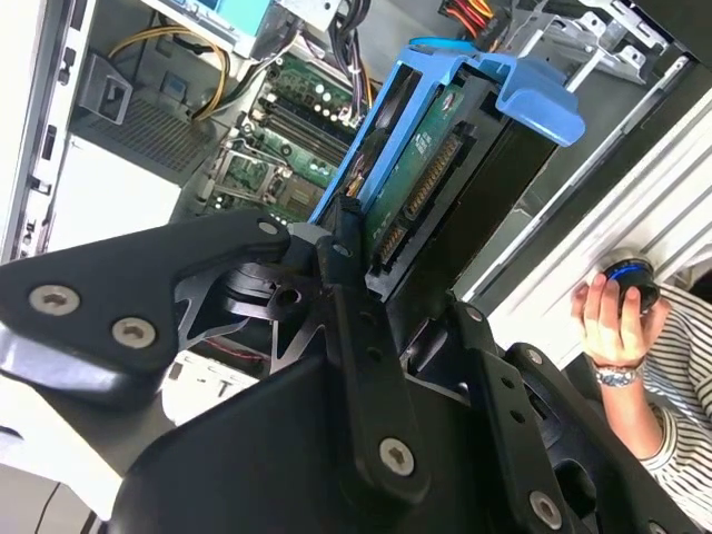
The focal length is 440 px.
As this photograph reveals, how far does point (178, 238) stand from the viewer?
90 millimetres

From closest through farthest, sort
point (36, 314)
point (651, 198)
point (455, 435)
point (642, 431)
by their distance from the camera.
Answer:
point (36, 314)
point (455, 435)
point (651, 198)
point (642, 431)

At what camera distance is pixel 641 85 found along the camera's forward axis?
0.289 metres

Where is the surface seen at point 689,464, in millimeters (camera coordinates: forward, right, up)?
(694, 533, -318)

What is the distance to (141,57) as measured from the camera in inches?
16.14

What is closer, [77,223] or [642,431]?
[77,223]

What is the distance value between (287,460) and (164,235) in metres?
0.052

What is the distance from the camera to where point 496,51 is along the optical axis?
32.5cm

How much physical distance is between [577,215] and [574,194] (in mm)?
16

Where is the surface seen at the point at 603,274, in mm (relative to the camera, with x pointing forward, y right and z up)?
(524, 299, -11)

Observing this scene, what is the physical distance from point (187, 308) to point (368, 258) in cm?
5.5

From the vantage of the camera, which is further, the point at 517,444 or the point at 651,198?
the point at 651,198

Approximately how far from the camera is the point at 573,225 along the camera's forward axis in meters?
0.317

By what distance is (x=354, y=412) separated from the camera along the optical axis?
0.067m

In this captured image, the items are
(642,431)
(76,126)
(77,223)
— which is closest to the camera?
(76,126)

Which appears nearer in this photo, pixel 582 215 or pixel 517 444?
pixel 517 444

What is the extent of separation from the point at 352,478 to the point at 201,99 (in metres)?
0.442

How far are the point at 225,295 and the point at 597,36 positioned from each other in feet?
0.924

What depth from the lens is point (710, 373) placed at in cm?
72.9

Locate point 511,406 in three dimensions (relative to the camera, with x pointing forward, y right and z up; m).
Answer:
(0.086, 0.031, -0.028)

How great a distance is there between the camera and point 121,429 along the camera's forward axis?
63 millimetres

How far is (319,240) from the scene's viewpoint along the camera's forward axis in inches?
4.76

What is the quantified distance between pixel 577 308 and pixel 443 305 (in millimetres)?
499
